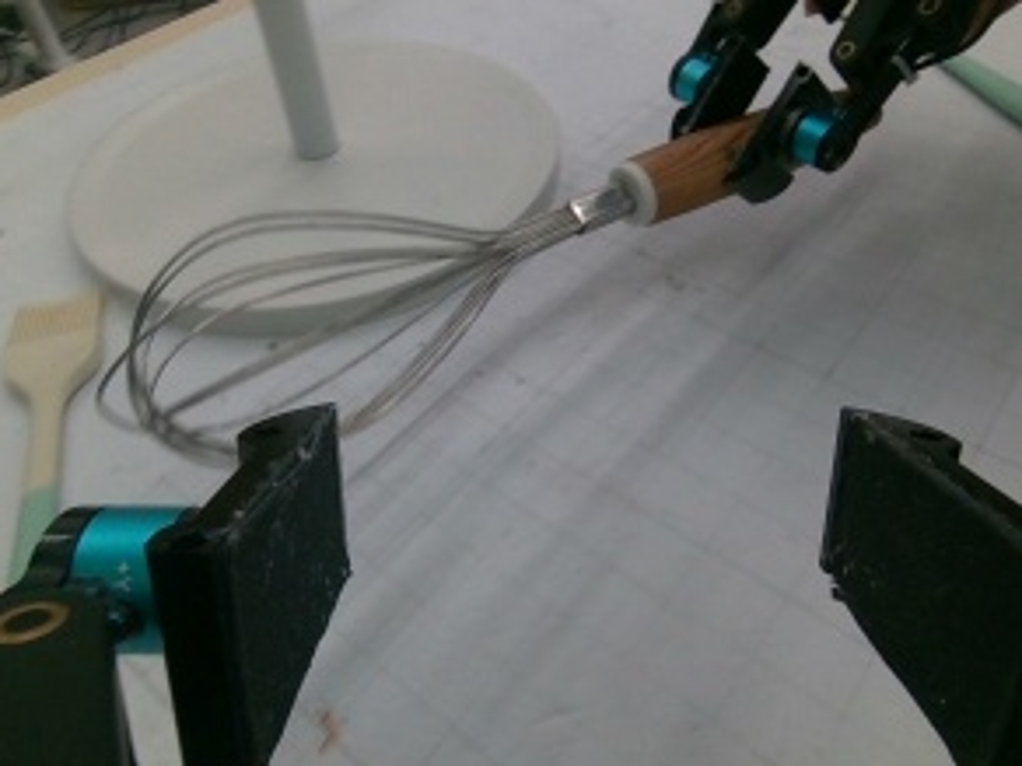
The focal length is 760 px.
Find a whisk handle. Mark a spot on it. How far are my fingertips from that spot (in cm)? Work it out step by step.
Where the fingertips would meet: at (576, 469), depth ≈ 11.4 cm
Whisk handle: at (673, 176), depth ≈ 22.4 cm
Ahead = object depth − fingertip depth = 22.4 − 11.4 = 11.0 cm
Right of the fingertips ≈ 3.8 cm
Down from the fingertips ≈ -7.9 cm
Distance = √(ahead² + right² + down²) = √(11.0² + 3.8² + (-7.9)²) = 14.1 cm
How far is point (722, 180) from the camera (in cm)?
23.5
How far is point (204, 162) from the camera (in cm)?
32.6
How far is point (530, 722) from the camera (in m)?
0.18
